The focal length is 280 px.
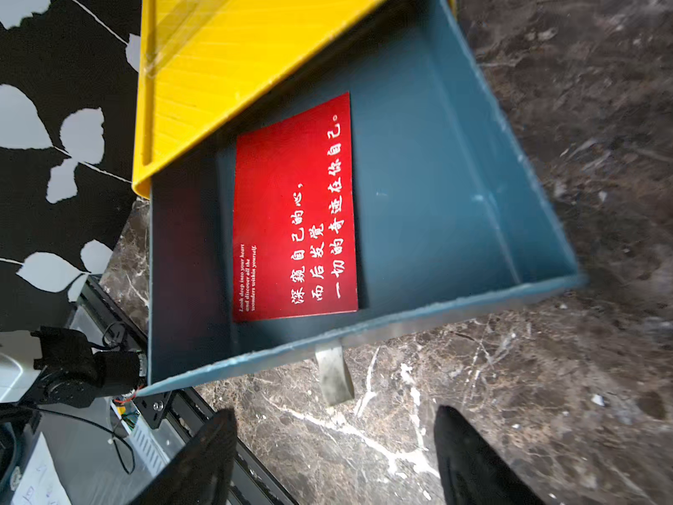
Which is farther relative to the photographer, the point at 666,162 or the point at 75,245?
the point at 75,245

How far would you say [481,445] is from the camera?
0.240 ft

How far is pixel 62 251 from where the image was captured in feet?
1.87

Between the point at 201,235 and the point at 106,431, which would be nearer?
the point at 201,235

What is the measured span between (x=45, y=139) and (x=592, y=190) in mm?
813

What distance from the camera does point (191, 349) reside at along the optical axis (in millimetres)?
165

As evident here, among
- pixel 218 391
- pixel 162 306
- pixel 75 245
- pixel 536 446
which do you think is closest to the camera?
pixel 162 306

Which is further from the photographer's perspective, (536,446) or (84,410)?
(84,410)

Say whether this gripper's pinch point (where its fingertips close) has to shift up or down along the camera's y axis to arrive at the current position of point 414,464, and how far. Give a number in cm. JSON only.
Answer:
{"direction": "down", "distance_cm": 13.1}

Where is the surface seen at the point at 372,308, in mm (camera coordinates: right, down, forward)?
(20, 29, 159)

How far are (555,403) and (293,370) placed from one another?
25.4 cm

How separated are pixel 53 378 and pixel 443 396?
0.45 m

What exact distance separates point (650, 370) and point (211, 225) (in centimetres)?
33.9

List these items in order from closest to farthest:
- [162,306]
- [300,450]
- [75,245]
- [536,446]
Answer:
[162,306]
[536,446]
[300,450]
[75,245]

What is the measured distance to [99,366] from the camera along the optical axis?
15.39 inches

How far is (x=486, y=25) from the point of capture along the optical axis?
340mm

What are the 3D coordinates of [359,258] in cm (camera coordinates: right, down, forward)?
(1.3, 0.4, 16.8)

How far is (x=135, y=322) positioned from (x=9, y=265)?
270 mm

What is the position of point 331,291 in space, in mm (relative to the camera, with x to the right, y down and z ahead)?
(-3, 22, 170)

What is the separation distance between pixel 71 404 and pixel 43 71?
20.57 inches

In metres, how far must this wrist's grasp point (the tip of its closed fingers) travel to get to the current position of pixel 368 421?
0.22

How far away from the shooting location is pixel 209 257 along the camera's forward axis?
0.20 m

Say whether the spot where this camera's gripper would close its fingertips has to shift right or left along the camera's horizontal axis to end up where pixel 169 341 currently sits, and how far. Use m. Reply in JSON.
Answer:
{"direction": "left", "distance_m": 0.091}

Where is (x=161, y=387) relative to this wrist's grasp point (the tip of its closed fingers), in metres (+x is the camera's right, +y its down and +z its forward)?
(-0.082, 0.007, 0.037)

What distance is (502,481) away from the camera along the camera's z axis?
0.06m

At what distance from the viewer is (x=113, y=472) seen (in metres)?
0.43

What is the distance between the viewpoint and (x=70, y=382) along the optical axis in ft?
1.14
